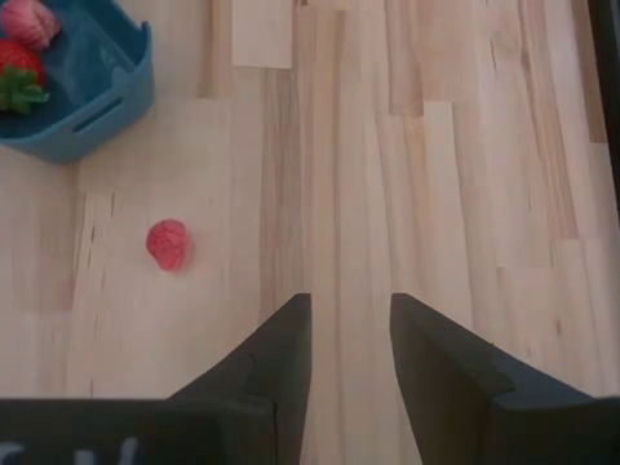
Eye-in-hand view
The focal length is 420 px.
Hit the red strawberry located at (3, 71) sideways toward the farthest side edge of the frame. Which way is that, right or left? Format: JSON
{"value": "right"}
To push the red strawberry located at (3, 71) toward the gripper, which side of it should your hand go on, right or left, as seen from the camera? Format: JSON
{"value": "left"}
